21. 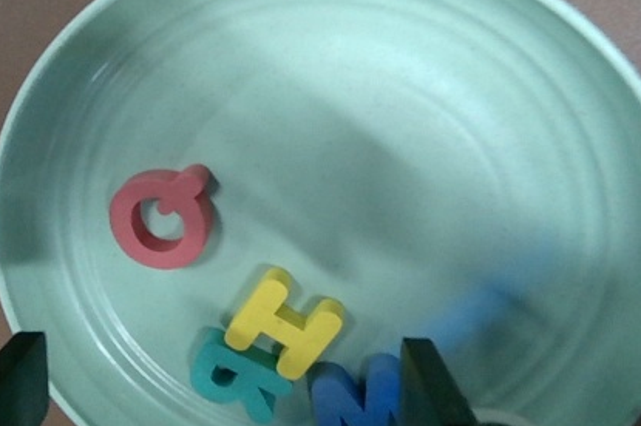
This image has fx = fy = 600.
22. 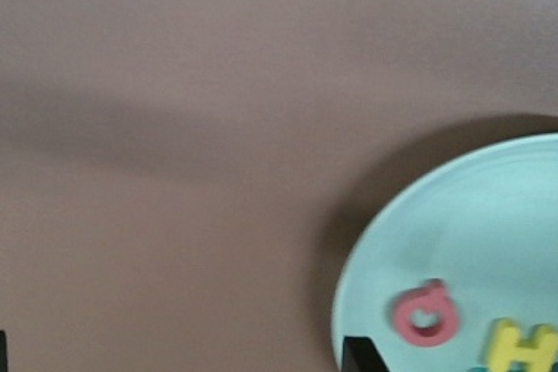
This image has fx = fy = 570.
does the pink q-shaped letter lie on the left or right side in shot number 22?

right

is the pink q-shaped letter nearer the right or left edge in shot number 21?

left

